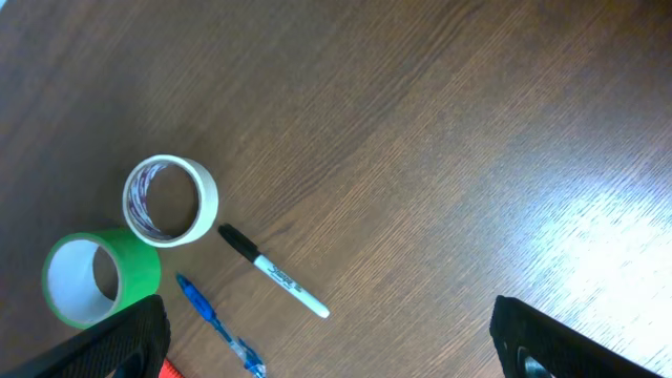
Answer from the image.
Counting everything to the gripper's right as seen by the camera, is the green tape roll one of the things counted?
No
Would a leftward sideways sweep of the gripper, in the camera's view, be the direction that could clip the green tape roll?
Yes
